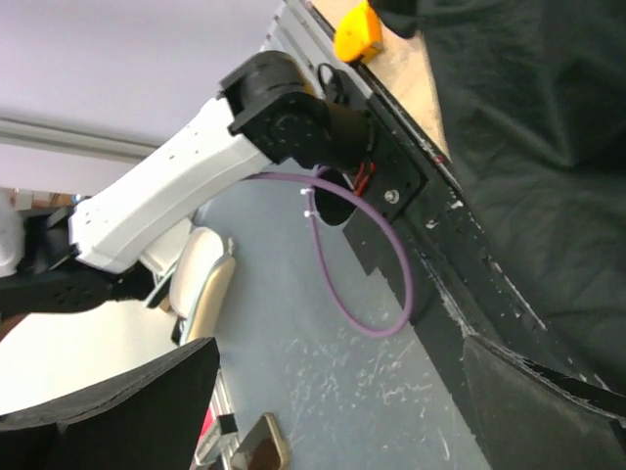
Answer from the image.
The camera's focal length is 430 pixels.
<question>Could you estimate how far the point at (319, 336) is from the camera (m)? Just the number.</question>
<answer>0.497</answer>
<question>dist the point at (238, 162) to the point at (97, 452) (m)? Just the number.</question>
<answer>0.316</answer>
<question>Where along the depth axis is the point at (97, 452), counting from the camera (m)? Just the number.</question>
<answer>0.077</answer>
<question>i need the depth for the point at (133, 383)
[m] Just the number.</question>
<answer>0.098</answer>
<question>distance camera the point at (335, 271)
[m] Just the number.</question>
<answer>0.478</answer>
<question>camera to the point at (20, 157) distance pls
[m] Just the number.</question>
<answer>0.604</answer>
<question>Is the point at (232, 181) less than 0.5 meters from the camera? Return a boolean.</question>
<answer>true</answer>
